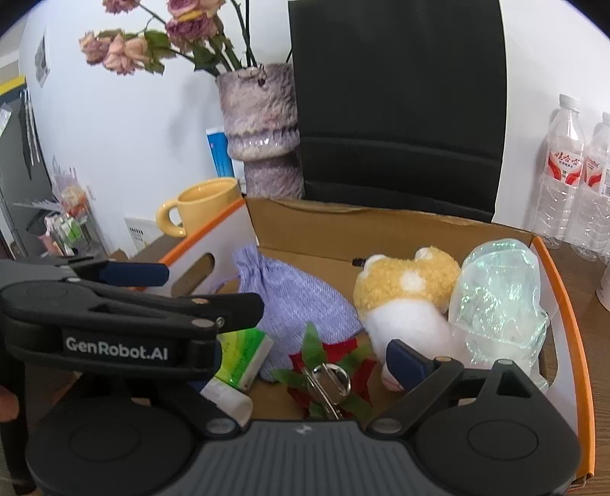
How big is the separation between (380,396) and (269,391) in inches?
3.25

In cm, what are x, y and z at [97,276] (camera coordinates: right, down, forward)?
(-13.6, 0.0, 14.9)

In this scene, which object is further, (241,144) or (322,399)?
(241,144)

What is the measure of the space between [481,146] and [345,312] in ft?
0.725

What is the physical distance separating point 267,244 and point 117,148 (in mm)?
893

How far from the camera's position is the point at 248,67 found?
317 millimetres

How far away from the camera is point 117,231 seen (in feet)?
3.938

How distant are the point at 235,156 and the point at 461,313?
1.306 feet

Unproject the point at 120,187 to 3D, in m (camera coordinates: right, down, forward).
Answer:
(-0.749, -0.360, 0.935)

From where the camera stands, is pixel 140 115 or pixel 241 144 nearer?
pixel 241 144

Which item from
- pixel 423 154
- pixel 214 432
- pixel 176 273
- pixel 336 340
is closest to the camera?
pixel 214 432

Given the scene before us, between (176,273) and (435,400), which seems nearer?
(435,400)

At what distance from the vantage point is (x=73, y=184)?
1.209m

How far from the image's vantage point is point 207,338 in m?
0.081

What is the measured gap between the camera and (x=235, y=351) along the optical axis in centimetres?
20.4

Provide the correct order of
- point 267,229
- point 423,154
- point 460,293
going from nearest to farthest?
point 460,293, point 423,154, point 267,229

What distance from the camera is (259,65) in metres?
0.314

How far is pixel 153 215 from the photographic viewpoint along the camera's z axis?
0.908m

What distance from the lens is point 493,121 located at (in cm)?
20.4

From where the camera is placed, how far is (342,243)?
31.0 cm

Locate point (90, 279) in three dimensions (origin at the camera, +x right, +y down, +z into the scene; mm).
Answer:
(-137, 2, 143)

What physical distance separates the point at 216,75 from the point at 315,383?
448mm

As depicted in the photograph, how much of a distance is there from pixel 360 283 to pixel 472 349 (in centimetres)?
10.7
